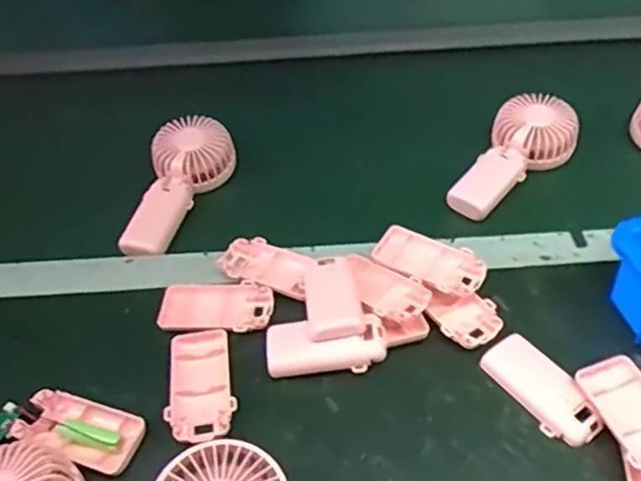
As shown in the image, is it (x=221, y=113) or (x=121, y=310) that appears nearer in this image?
(x=121, y=310)

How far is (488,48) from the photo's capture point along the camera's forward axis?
32.99 inches

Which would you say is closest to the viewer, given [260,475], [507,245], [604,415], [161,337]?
[260,475]

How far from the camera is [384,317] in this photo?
513mm

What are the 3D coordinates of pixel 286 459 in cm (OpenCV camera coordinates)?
(-2.4, 15.9, 45.9)

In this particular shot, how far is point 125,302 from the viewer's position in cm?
56.3

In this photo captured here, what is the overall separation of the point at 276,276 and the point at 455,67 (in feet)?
1.443

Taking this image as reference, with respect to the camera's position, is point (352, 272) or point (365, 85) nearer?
point (352, 272)

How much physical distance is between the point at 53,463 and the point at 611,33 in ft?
2.668

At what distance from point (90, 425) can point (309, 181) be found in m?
0.451

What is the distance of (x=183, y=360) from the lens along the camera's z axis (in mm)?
505

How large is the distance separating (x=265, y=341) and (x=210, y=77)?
0.286 metres

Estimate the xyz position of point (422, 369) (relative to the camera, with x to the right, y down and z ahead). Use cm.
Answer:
(8.1, 10.2, 50.0)

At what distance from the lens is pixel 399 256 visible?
554mm

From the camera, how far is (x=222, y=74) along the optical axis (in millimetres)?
662

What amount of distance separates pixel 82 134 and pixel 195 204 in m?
0.128

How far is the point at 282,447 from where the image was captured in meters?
0.464

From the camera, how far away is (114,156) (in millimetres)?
694

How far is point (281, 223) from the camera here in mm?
830

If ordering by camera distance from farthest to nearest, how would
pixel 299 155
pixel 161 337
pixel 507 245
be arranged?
pixel 299 155 > pixel 507 245 > pixel 161 337

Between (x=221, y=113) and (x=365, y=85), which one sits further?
(x=365, y=85)

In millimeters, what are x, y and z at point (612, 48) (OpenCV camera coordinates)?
(397, -261, 857)

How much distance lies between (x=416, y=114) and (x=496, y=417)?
484 millimetres
